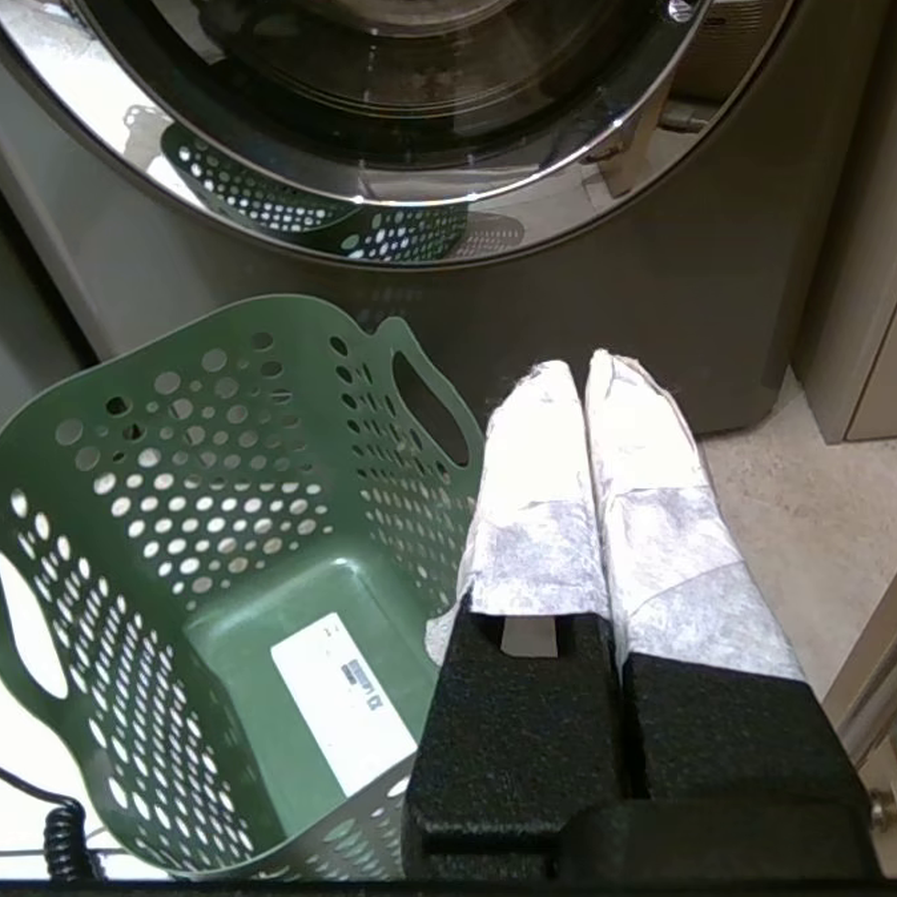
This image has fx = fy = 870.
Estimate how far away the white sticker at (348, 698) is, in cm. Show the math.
True size ≈ 6.8 cm
Endpoints: (307, 723), (378, 681)
Size in the image = sqrt((378 - 307)^2 + (723 - 681)^2) = 82 px
Depth = focal length * true size / size in the image = 870 * 6.8 / 82 = 72.1 cm
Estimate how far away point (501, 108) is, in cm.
58.6
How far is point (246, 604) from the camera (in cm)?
79.9
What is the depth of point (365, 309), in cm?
72.1
